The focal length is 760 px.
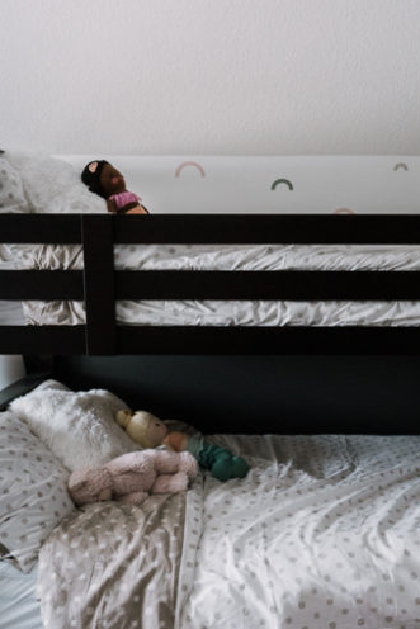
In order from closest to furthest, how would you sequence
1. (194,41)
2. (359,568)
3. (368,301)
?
(359,568)
(368,301)
(194,41)

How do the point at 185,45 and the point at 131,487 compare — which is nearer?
the point at 131,487

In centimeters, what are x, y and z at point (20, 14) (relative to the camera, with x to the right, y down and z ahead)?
(-64, -102, 275)

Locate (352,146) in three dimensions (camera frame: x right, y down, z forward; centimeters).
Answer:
(57, -67, 306)

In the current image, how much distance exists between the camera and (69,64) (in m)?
2.87

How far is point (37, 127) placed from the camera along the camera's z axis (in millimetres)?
3086

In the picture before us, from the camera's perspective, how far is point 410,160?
3.06m

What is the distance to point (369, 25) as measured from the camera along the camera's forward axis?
266 cm

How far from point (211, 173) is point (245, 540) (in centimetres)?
165

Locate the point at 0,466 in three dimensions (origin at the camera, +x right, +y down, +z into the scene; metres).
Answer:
(-0.54, 0.40, 2.01)

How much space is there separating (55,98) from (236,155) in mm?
717

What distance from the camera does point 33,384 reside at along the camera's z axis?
9.35 feet

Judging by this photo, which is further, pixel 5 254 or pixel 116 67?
pixel 116 67

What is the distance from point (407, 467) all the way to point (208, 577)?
3.35 ft

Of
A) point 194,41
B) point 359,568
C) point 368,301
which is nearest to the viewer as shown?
point 359,568

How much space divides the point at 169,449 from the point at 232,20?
149 centimetres

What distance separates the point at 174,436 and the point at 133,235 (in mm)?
806

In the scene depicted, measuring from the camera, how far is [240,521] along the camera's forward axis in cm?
206

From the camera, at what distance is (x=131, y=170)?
3127mm

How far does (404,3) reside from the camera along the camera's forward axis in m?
2.59

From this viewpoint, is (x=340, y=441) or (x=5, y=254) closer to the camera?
(x=5, y=254)

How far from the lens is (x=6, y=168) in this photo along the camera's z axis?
2.44m

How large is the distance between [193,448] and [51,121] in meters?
1.39
